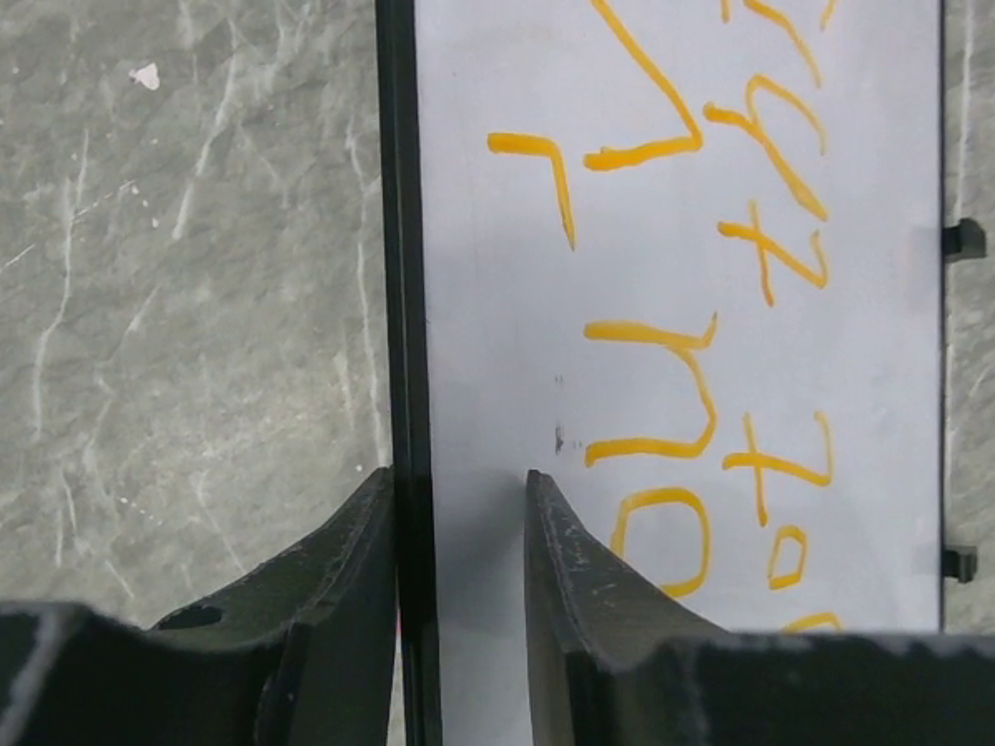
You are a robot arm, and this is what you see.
Q: how far left or right do the fingers have to go to be in line with the letters at pixel column 706, row 395
Answer in inches. Answer in JSON. Positive means left.
A: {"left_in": -2.4}
Q: Distance of the letters at pixel column 706, row 395 from the lens? Answer in inches. Answer in JSON.
A: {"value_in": 7.4}
